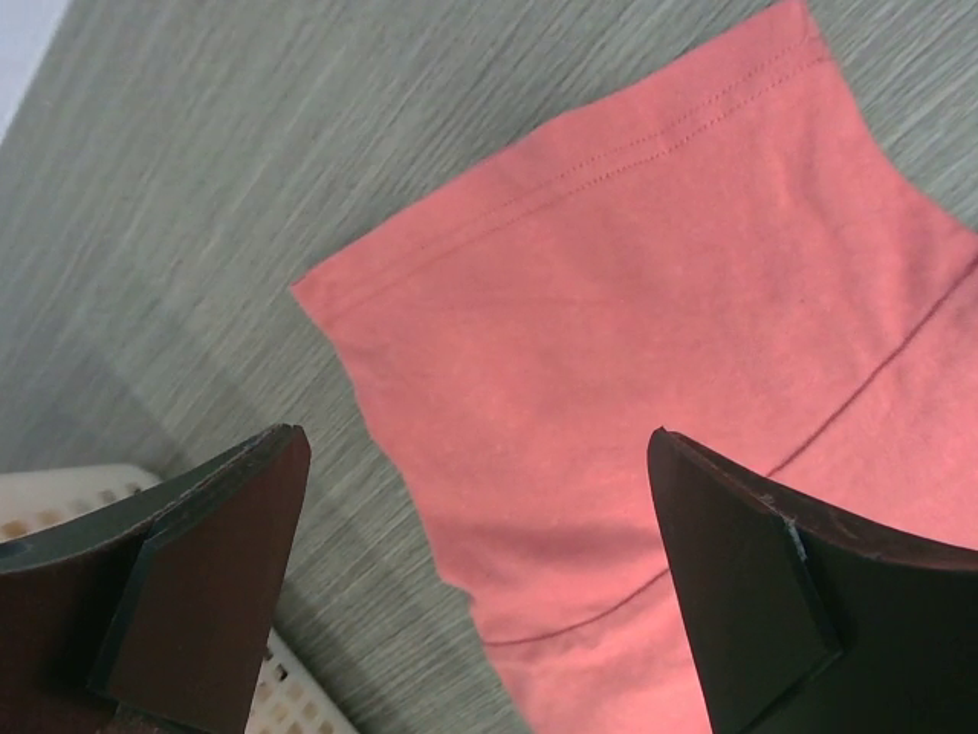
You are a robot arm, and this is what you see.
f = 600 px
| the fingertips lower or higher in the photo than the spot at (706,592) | higher |
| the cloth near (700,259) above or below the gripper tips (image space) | above |
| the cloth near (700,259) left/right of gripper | right |
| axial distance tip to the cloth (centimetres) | 7 |
